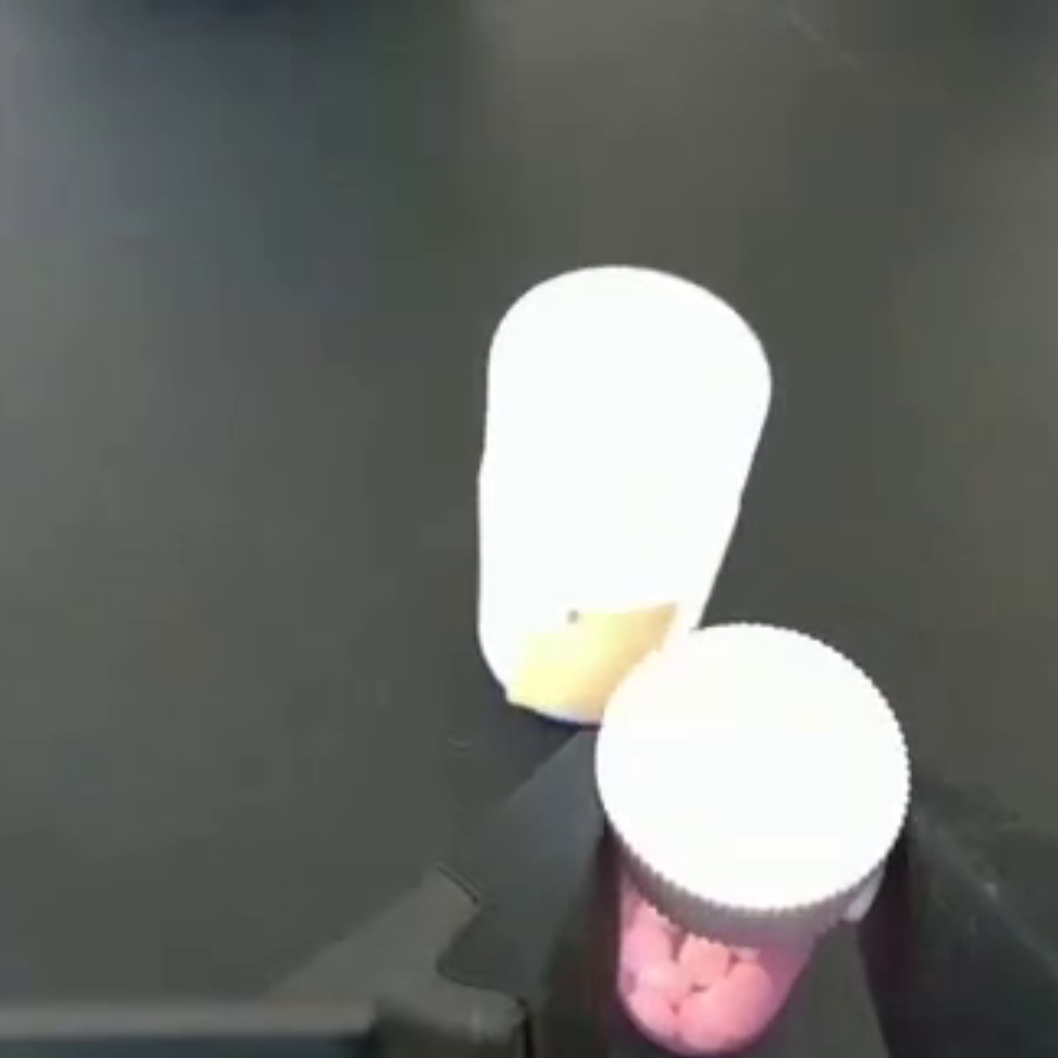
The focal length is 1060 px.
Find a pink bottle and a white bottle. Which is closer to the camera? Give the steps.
Pink bottle: pixel (749, 752), depth ≈ 8.9 cm
White bottle: pixel (625, 370), depth ≈ 11.5 cm
Depths: 8.9 < 11.5
Answer: pink bottle
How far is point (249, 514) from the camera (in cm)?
17.2
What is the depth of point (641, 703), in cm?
9.2
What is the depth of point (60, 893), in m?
0.14
